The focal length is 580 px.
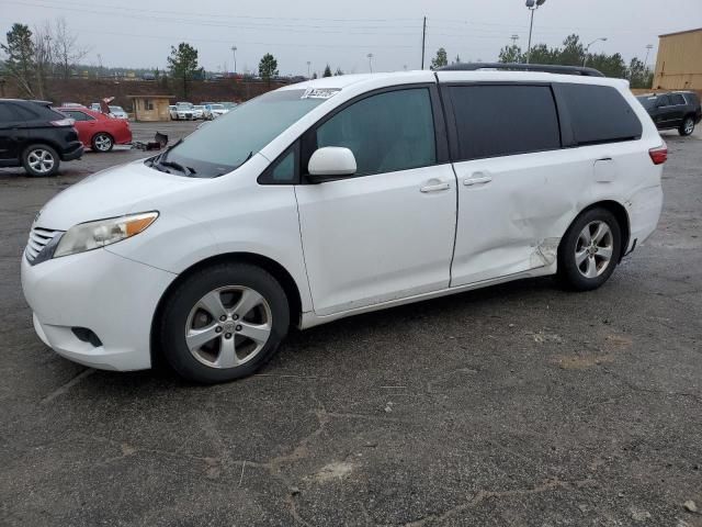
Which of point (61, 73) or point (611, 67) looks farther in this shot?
point (611, 67)

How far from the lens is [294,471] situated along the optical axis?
8.54 ft

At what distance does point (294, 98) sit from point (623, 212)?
2.89 m

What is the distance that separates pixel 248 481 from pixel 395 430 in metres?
0.78

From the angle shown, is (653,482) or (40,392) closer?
(653,482)

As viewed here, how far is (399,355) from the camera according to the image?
3.75 metres

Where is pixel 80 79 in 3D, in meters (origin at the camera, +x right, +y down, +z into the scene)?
(-33.23, -22.58, 71.38)

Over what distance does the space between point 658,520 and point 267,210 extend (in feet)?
7.75

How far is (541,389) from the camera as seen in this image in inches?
131

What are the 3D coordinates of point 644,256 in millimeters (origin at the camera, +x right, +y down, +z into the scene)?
(3140, -76, 6215)

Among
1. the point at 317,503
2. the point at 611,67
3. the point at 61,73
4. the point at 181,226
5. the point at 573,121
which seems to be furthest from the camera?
the point at 611,67

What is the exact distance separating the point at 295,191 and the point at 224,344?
968 mm

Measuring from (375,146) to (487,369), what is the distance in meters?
1.56

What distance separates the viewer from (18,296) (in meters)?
4.75

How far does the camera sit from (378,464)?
104 inches

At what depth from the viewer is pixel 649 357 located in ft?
12.3

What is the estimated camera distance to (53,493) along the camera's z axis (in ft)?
8.07

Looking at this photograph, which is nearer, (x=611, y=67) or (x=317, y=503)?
(x=317, y=503)

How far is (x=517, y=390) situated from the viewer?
331 cm

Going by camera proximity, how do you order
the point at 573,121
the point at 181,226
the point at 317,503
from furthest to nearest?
the point at 573,121 → the point at 181,226 → the point at 317,503

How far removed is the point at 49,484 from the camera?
251 cm

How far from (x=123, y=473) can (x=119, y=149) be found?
61.4 feet

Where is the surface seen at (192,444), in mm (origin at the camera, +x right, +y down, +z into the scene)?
(-767, 873, 2809)
